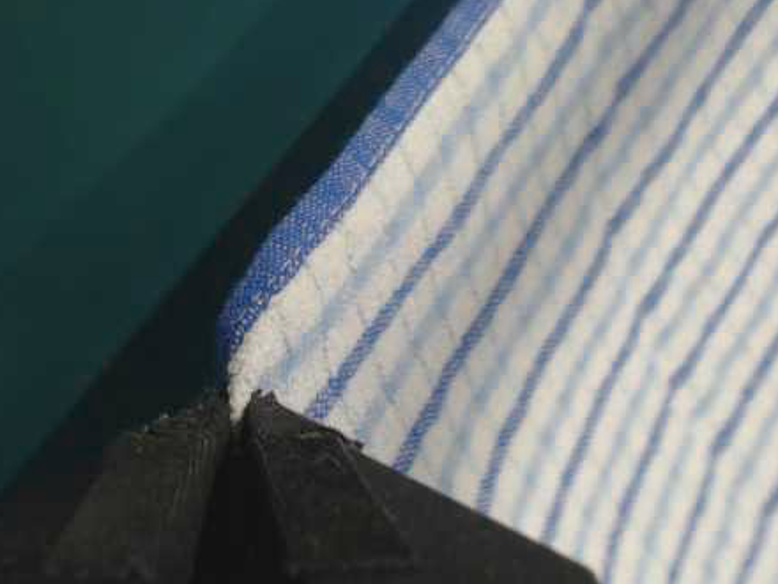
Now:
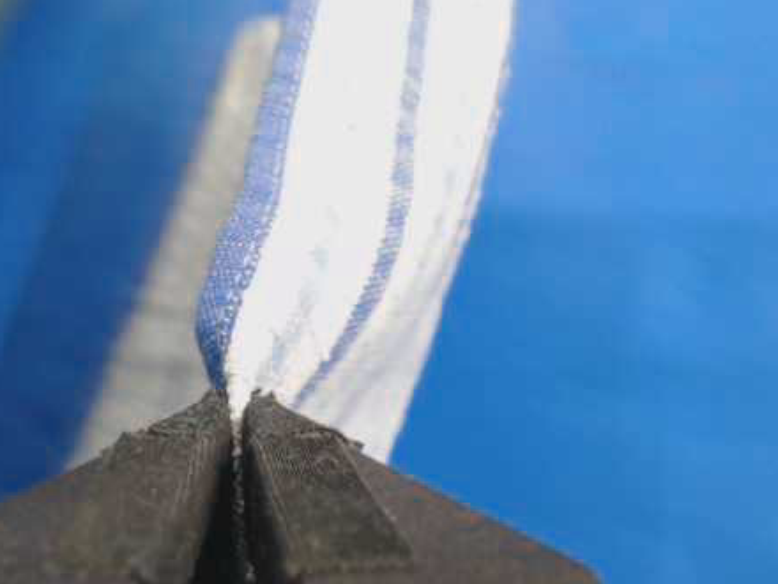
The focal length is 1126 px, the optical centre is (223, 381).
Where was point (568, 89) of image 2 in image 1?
out of view
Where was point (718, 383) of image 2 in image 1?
out of view
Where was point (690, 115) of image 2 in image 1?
out of view
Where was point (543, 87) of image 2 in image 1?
out of view
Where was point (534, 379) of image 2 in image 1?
out of view
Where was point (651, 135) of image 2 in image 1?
out of view
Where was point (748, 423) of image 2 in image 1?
out of view
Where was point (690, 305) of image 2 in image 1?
out of view
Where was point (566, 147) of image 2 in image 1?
out of view
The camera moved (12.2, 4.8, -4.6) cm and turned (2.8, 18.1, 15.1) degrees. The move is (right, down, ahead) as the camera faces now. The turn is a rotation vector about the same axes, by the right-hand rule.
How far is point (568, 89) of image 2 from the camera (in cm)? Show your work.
Match in image 1: out of view, so can't triangulate
Depth ≈ 45.1 cm
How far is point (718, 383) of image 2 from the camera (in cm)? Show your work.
Match in image 1: out of view, so can't triangulate
Depth ≈ 35.0 cm
